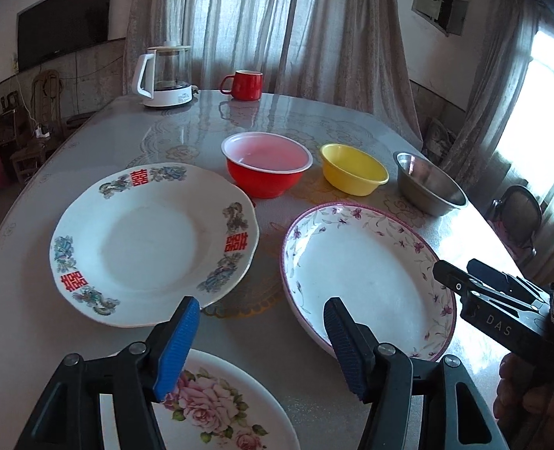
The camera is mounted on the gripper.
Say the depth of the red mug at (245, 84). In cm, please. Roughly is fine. 58
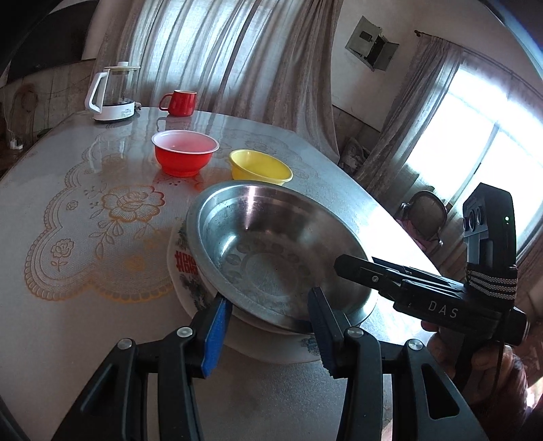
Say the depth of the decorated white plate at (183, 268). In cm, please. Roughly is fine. 15
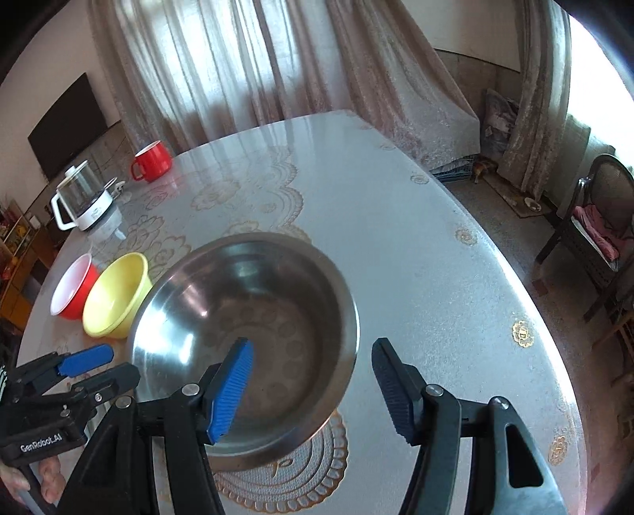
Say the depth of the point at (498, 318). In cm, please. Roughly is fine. 16
